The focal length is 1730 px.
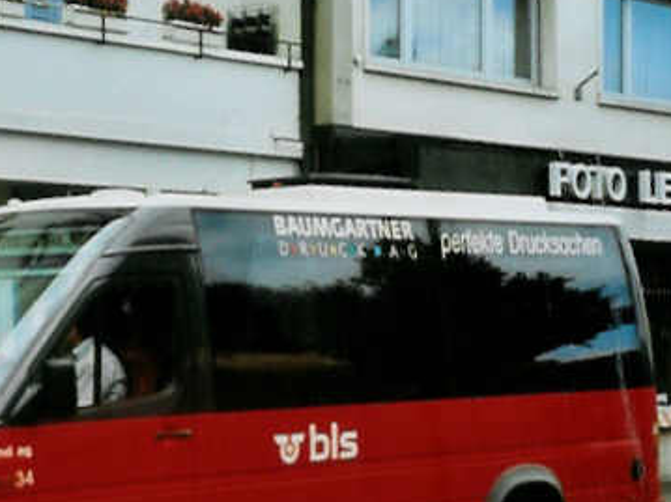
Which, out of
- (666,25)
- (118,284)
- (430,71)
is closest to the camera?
(118,284)

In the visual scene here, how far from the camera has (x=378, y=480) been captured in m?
11.1

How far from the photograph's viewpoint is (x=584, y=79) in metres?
21.3

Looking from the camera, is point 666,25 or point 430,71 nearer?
point 430,71

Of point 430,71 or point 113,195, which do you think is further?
point 430,71

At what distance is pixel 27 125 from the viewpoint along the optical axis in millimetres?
15123

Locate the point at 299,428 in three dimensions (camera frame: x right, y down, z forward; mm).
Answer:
(-217, 1083, 10582)

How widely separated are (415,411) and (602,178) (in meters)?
10.4

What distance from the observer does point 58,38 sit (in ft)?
50.7

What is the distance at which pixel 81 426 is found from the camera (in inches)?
368

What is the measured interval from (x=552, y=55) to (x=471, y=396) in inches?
392

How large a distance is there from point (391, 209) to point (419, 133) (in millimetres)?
7562

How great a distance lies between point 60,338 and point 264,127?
826 cm

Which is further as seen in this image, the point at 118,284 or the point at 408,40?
the point at 408,40

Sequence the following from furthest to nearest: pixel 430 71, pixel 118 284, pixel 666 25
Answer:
pixel 666 25
pixel 430 71
pixel 118 284

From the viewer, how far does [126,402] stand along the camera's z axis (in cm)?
966

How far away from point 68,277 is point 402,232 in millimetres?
2793

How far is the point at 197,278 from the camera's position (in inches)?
400

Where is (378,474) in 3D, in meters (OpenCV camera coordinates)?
(0.27, 1.42, 11.05)

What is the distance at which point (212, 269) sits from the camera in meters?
10.3

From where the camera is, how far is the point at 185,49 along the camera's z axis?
16.6m

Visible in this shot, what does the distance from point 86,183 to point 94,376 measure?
6431 millimetres

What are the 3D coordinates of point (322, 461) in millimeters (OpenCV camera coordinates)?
(-81, 1303, 10708)
